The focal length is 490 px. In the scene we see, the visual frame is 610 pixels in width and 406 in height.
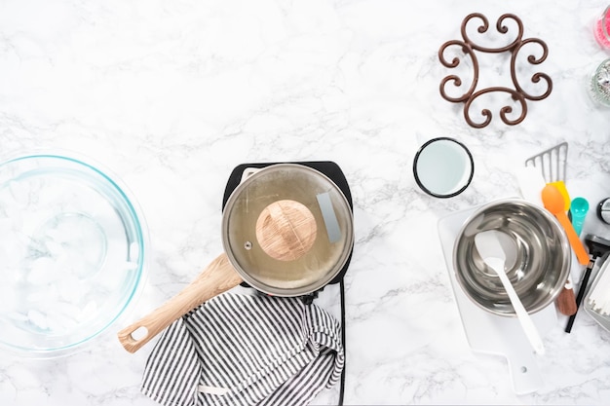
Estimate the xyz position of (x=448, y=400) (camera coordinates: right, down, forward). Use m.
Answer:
(0.27, 0.37, 0.92)

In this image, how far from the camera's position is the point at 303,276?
69 centimetres

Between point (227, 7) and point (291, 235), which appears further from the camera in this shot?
point (227, 7)

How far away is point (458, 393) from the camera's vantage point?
92 cm

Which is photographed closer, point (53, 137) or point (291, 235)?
point (291, 235)

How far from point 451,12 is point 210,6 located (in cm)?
43

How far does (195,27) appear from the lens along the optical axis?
88cm

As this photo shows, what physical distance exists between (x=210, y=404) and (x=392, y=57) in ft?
2.27

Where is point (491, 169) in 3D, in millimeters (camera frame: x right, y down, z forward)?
(341, -60, 897)

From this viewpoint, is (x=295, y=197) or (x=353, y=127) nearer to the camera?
(x=295, y=197)

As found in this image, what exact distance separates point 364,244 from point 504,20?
484mm

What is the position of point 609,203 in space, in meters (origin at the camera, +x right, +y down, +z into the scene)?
(0.55, 0.00, 0.89)

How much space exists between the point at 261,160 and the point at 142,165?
213 mm

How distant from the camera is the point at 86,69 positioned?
88 centimetres

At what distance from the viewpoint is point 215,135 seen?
0.88m

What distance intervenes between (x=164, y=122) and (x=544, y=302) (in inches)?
27.6

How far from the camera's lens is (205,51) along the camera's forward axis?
0.88 metres

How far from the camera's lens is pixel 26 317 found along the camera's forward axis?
84 centimetres

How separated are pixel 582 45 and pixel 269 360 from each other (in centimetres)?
80

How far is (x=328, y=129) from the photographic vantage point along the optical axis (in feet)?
2.92

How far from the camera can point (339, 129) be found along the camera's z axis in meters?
0.89
